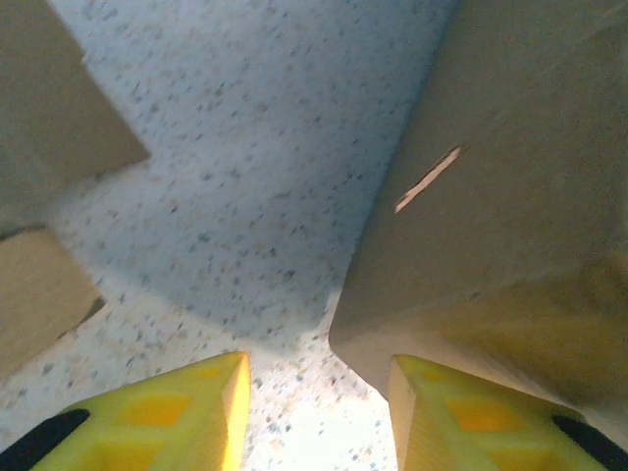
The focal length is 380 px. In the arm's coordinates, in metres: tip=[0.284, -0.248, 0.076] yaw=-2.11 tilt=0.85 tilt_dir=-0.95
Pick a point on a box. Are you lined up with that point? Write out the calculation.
Box: pixel (489, 274)
Spot straight below the gripper: (252, 364)
Gap right in the picture: about 0.012 m
Gap up in the picture: about 0.019 m
Picture right, in the arm's axes = (cos(yaw), sin(yaw)) = (cos(-2.11), sin(-2.11)) = (-0.513, -0.858)
Picture up, in the arm's axes = (-sin(yaw), cos(yaw)) = (0.858, -0.513)
Move = gap right * picture right + gap up * picture up = 0.012 * (-0.513, -0.858) + 0.019 * (0.858, -0.513) = (0.010, -0.020) m
New position = tip + move = (0.284, -0.248) + (0.010, -0.020) = (0.294, -0.268) m
Distance to move = sqrt(0.010^2 + (-0.020)^2) = 0.022 m
Lined up (within 0.02 m)? 0.022 >= 0.02, so no
